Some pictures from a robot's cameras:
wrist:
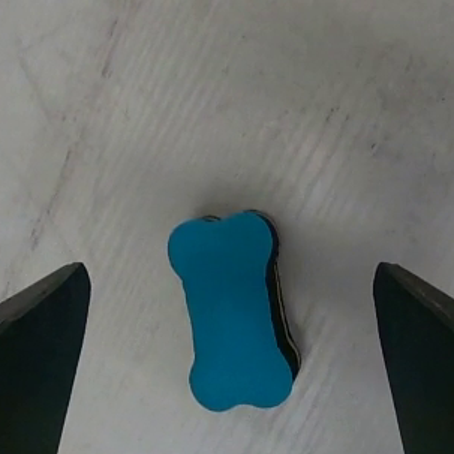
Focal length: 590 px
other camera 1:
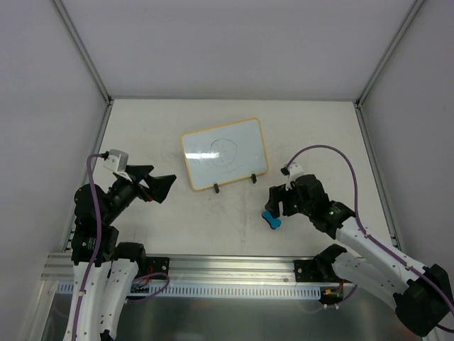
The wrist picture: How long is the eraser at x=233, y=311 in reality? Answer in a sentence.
I'd put the eraser at x=233, y=311 at 2.8 inches.
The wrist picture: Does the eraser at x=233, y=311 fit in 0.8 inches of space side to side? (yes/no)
No.
